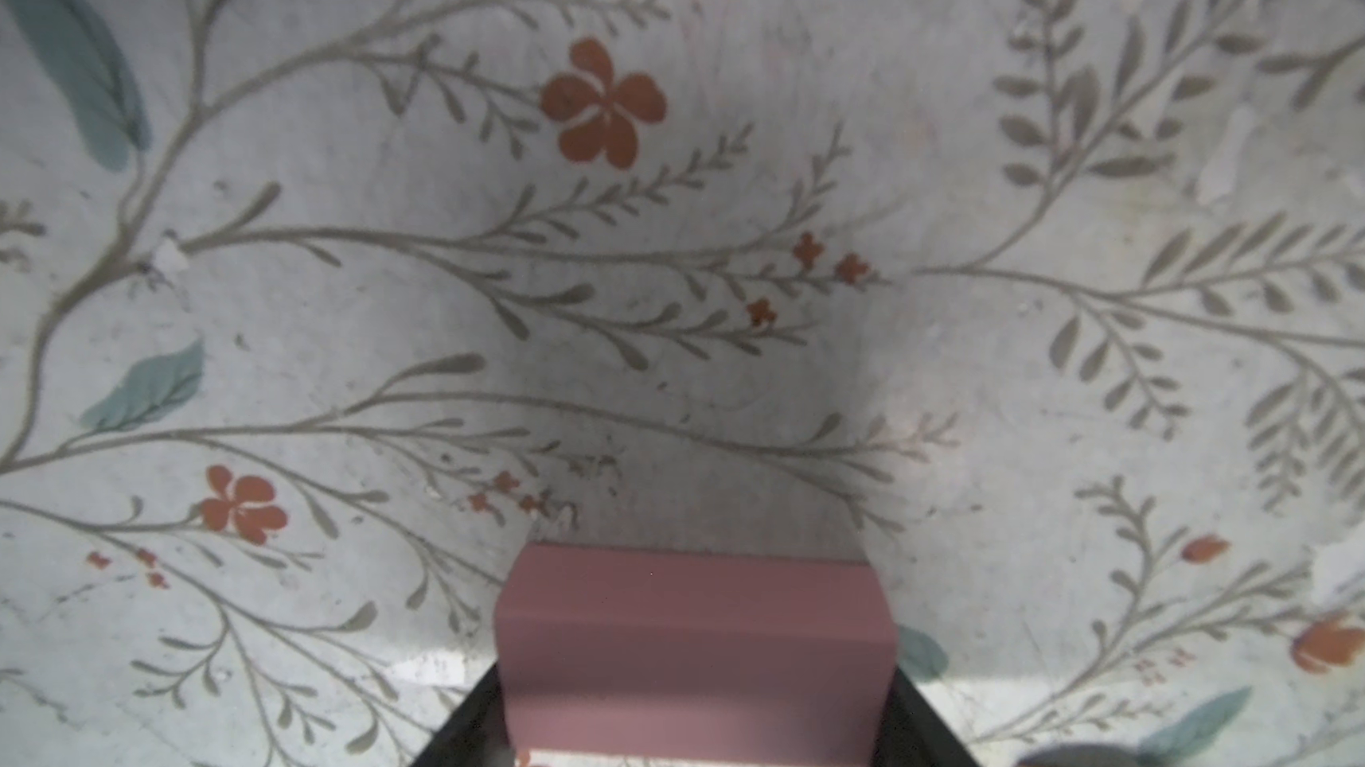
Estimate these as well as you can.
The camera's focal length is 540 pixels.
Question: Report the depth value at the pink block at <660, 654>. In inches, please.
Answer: 3.2

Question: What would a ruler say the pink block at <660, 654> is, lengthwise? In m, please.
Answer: 0.061

